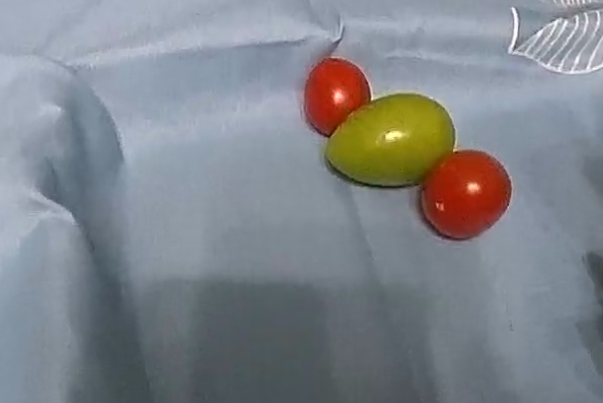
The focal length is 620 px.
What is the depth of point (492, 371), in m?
0.192
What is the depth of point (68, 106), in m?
0.177
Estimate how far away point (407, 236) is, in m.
0.215
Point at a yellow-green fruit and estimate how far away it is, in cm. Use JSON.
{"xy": [393, 138], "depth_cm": 20.8}
